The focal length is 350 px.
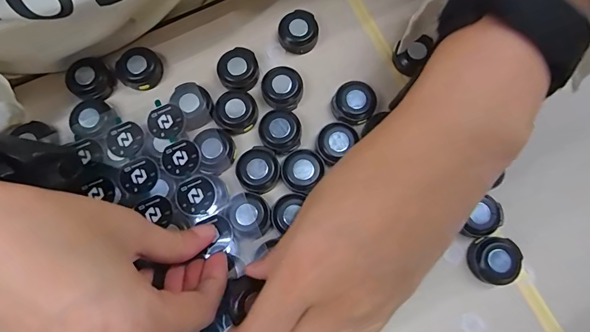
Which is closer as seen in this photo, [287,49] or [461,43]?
[461,43]

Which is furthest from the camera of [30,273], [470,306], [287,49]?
[287,49]

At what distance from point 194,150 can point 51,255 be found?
0.112m

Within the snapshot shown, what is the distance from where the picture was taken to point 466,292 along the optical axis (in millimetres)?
223

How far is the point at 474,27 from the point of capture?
5.62 inches

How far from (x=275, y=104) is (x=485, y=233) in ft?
0.540

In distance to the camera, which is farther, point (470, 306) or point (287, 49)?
point (287, 49)

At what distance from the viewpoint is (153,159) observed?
0.753ft

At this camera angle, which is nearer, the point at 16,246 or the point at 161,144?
the point at 16,246

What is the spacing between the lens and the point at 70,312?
126 mm

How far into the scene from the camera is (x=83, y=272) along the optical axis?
13.2 centimetres

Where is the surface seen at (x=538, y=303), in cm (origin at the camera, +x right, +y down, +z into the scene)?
(15.5, 8.7, 22.1)

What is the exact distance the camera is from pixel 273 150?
0.236 m

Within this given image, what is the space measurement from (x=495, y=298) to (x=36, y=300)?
9.55 inches

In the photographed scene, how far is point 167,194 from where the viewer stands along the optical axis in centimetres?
22.5

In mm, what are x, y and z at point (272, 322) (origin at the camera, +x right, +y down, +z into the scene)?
(-9, 64, 143)

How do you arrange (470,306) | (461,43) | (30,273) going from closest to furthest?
1. (30,273)
2. (461,43)
3. (470,306)

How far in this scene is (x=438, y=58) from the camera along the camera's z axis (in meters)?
0.151

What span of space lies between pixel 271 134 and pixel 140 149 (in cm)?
8.7

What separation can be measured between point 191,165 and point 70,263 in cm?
10.5

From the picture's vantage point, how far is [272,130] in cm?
23.7

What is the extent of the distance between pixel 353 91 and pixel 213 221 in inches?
5.04

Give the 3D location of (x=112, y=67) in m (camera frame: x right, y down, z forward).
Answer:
(-0.133, -0.072, 0.253)
